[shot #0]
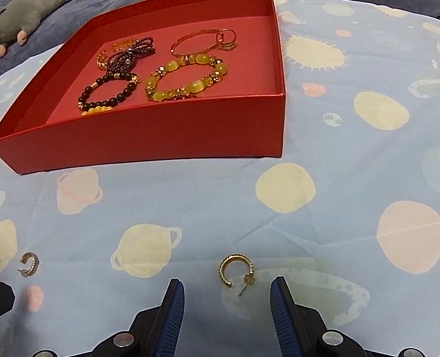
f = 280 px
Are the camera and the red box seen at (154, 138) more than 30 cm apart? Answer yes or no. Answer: no
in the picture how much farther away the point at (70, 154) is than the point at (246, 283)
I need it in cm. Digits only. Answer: 6
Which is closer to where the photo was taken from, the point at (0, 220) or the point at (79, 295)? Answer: point at (79, 295)
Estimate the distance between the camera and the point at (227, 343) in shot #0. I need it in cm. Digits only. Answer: 11
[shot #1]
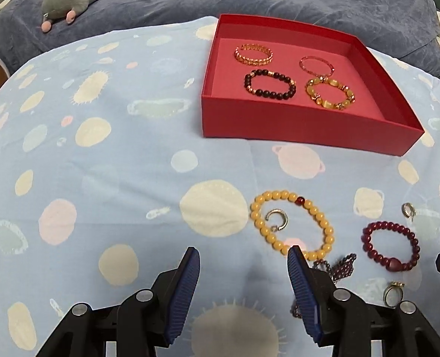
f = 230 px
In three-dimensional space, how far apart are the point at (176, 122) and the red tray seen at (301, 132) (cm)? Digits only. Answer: 13
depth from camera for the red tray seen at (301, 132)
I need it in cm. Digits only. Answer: 21
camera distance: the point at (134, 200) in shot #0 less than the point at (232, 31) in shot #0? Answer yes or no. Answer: yes
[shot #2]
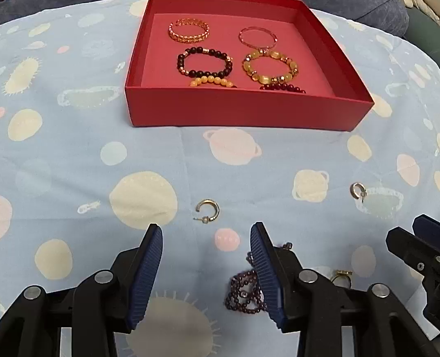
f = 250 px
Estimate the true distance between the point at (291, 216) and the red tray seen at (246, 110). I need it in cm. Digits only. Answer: 10
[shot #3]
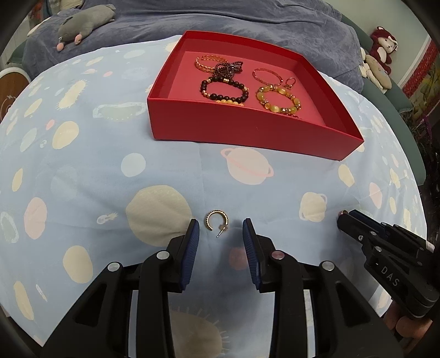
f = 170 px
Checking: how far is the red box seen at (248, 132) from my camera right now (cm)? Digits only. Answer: 15
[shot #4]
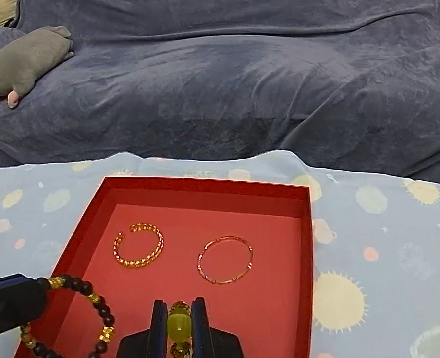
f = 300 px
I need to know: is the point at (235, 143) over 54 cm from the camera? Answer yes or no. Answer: yes
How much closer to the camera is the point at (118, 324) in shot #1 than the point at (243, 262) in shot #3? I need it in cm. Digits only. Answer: 6
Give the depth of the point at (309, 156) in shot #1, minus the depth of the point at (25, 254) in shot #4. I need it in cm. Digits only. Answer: -12
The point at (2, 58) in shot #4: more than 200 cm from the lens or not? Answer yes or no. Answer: no
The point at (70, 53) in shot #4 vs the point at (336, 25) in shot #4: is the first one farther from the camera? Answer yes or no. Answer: yes
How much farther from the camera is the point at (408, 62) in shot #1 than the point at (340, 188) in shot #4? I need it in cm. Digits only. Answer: 33
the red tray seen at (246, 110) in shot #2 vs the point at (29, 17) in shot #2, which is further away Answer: point at (29, 17) in shot #2
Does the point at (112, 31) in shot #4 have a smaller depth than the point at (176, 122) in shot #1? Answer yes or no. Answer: no
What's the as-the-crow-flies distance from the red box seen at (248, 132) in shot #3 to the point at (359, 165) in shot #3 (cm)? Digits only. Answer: 20
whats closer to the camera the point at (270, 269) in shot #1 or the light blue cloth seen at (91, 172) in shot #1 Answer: point at (270, 269) in shot #1
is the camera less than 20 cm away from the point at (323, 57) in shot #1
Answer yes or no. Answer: no
